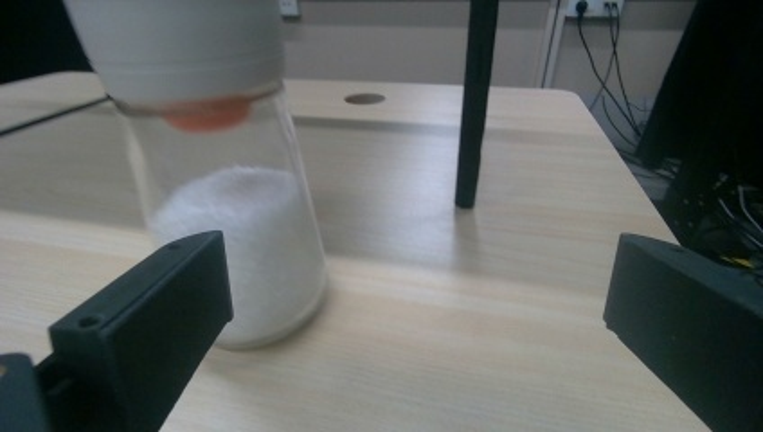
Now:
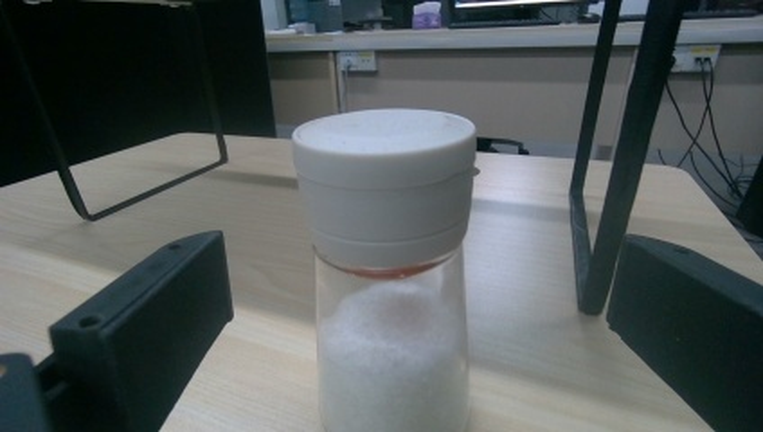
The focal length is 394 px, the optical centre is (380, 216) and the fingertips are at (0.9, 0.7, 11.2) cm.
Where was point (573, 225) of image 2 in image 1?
[460, 137]
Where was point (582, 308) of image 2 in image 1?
[457, 203]
